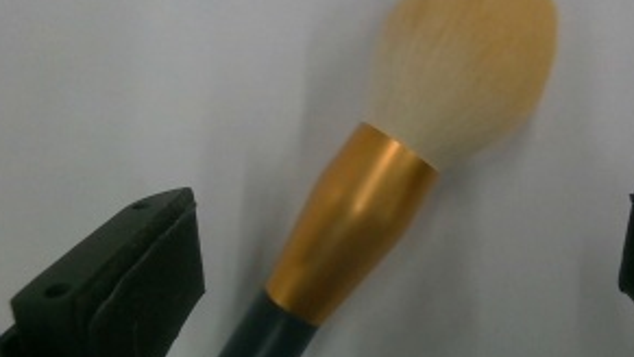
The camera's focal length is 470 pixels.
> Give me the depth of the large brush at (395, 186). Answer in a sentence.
The large brush at (395, 186) is at a depth of 10.4 cm.
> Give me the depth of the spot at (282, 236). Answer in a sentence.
The spot at (282, 236) is at a depth of 13.1 cm.
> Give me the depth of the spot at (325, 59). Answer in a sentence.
The spot at (325, 59) is at a depth of 13.4 cm.
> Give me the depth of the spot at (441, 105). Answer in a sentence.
The spot at (441, 105) is at a depth of 9.7 cm.
